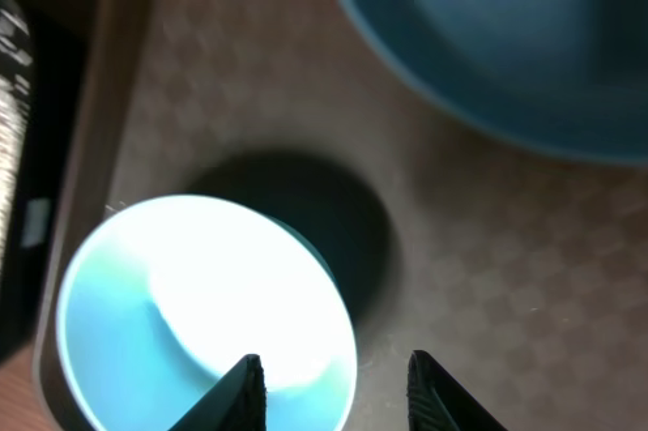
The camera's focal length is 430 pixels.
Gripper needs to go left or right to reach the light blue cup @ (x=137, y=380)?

left

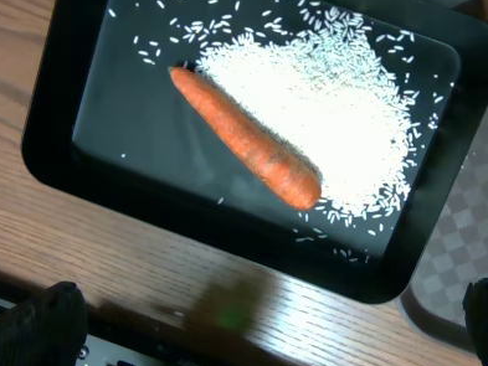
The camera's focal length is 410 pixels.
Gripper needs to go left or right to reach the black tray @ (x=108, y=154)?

left

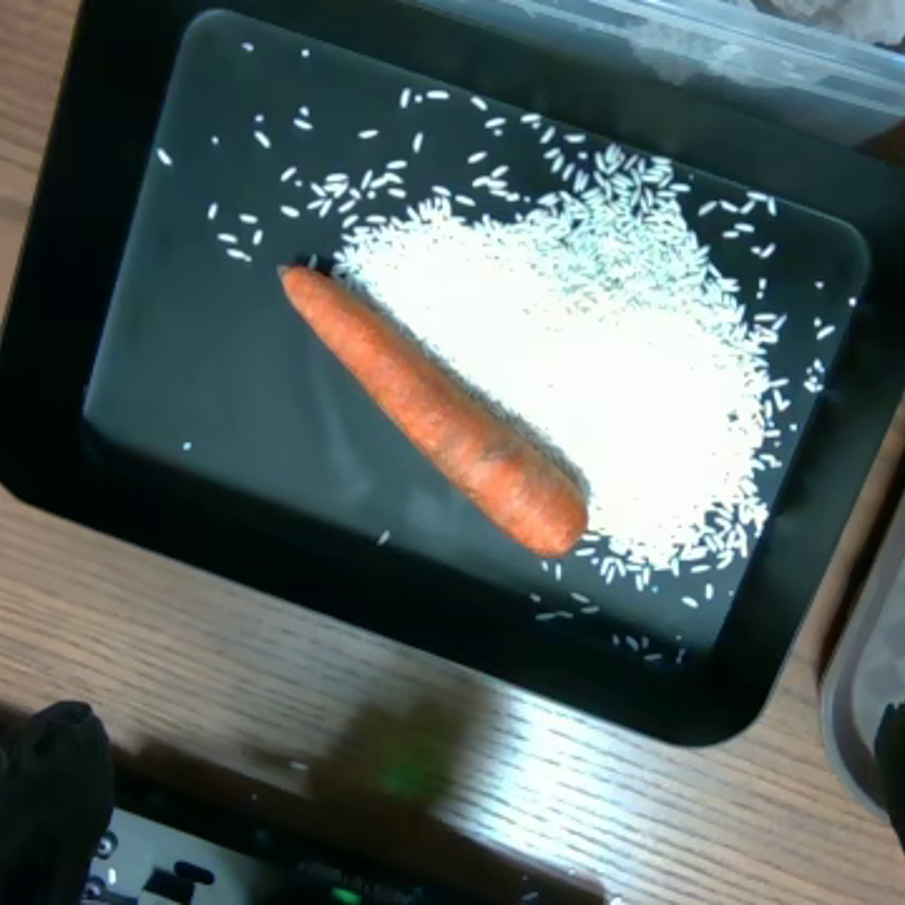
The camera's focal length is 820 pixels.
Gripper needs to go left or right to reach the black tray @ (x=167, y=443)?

left

